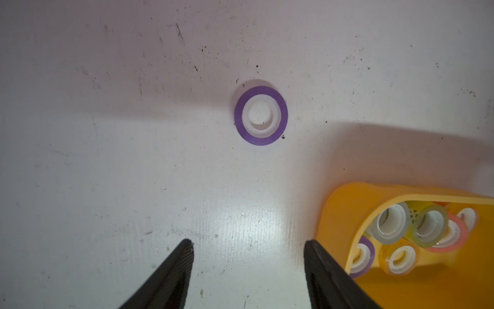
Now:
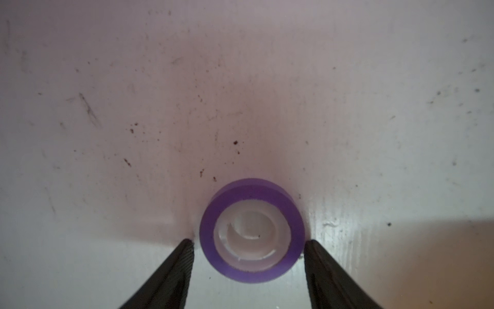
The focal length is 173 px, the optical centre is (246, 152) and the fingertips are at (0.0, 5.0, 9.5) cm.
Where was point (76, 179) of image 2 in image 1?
[161, 74]
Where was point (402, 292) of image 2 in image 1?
[331, 163]
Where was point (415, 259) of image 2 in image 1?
[337, 143]
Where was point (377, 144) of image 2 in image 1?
[322, 78]
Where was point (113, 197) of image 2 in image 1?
[183, 88]
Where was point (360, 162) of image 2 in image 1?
[314, 86]
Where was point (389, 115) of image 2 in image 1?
[327, 64]
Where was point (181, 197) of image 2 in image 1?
[224, 93]
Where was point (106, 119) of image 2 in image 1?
[188, 41]
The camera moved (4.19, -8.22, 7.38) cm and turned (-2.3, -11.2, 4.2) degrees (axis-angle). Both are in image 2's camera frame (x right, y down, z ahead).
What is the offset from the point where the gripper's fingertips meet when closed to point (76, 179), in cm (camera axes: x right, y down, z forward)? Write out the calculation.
In image 1: (161, 74)
Lens distortion: small
With the camera's turn undone = (161, 74) rotated by (2.3, 11.2, -4.2) degrees = (193, 77)
Shift in x = 193 - 76 = 117 px
Pixels from centre = 193 - 246 = -53 px
Depth = (focal length · move right - pixels from centre · move ahead) / shift = (173 · 4.19 - (-53) · 7.38) / 117 = (724.87 - (-391.14)) / 117 = 1116.01 / 117 = 9.5 cm
Right of the camera = (x - centre x) · depth / focal length = (76 - 246) · 9.5 / 173 = -9.3 cm
Down from the camera = (y - centre y) · depth / focal length = (179 - 152) · 9.5 / 173 = 1.5 cm
Offset = (right, down, depth) - fingertips = (-9.3, 1.5, 9.5) - (0.0, 5.0, 9.5) = (-9.3, -3.5, 0.0) cm
If I closed now, would that point be between the fingertips? no
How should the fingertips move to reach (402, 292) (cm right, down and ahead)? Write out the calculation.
In image 1: (331, 163)
Lens distortion: small
With the camera's turn undone = (331, 163) rotated by (2.3, 11.2, -4.2) degrees = (378, 149)
Shift in y = 149 - 292 = -143 px
Pixels from centre = 149 - 152 = -3 px
Depth = (focal length · move down - pixels from centre · move ahead) / shift = (173 · (-8.22) - (-3) · 7.38) / (-143) = (-1422.06 - (-22.14)) / (-143) = -1399.92 / (-143) = 9.8 cm
Right of the camera ≈ 8.8 cm
Down from the camera ≈ 7.4 cm
Offset = (right, down, depth) - fingertips = (8.8, 7.4, 9.8) - (0.0, 5.0, 9.5) = (8.8, 2.4, 0.3) cm
If I closed now, would that point be between the fingertips? no
